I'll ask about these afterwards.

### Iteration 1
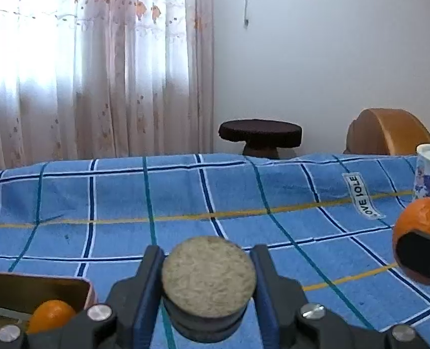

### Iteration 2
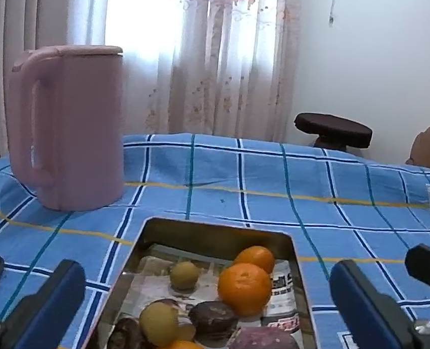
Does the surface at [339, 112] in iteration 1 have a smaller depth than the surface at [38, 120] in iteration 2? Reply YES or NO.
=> NO
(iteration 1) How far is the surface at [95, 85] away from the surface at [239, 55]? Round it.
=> Around 152 cm
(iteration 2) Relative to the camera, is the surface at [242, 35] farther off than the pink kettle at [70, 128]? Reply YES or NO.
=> YES
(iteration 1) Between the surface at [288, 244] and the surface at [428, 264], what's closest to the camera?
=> The surface at [428, 264]
